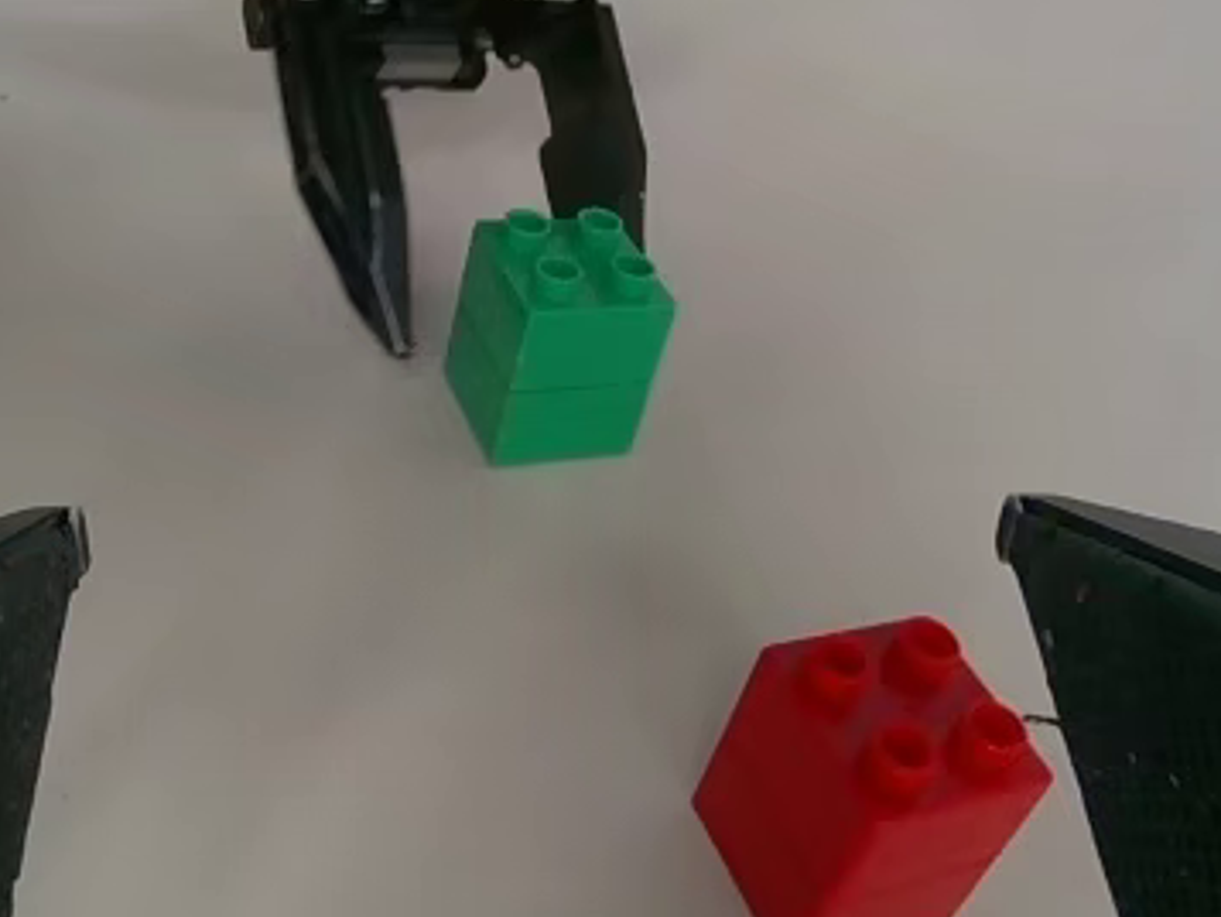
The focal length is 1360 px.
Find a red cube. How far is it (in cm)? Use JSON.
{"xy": [870, 781], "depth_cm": 17.1}
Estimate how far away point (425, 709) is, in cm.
21.4
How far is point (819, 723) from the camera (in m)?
0.180
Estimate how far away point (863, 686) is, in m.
0.182
